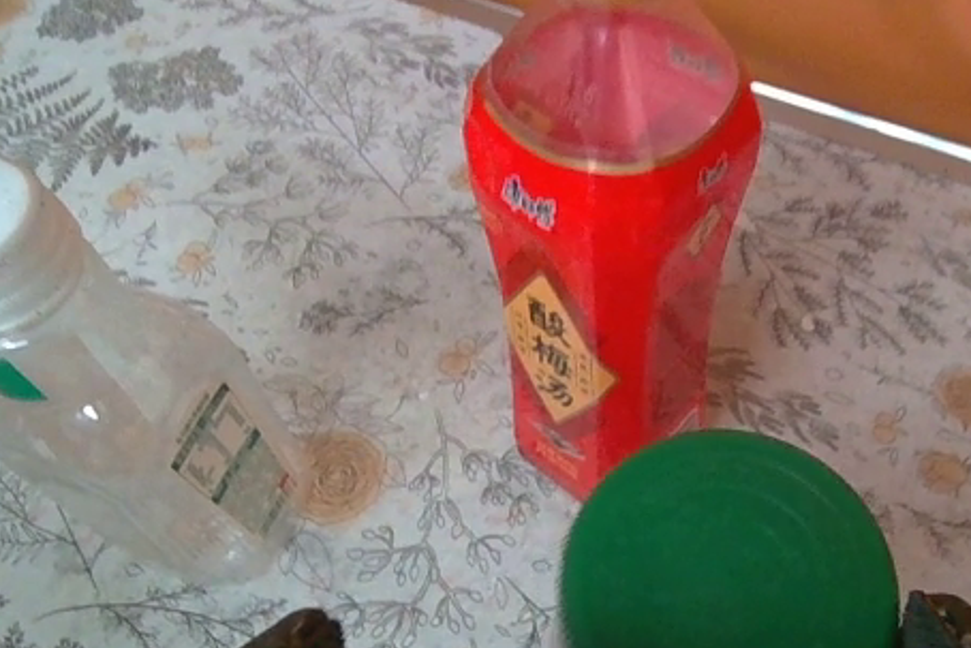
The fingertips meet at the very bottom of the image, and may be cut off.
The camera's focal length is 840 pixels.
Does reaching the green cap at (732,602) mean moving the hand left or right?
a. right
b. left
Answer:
a
